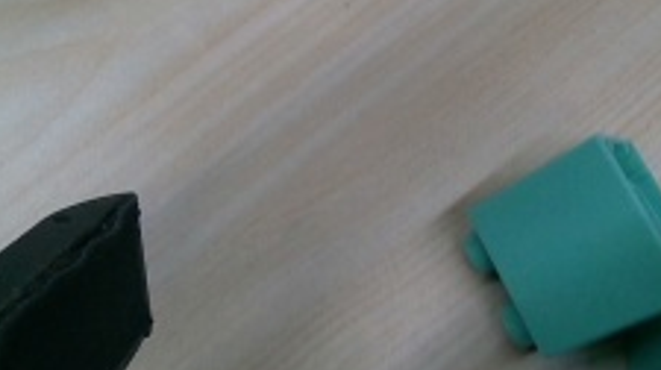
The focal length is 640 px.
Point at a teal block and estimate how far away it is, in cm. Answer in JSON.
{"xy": [583, 242], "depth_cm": 11.3}
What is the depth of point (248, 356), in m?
0.125
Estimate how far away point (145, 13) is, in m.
0.145
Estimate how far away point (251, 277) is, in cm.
13.0
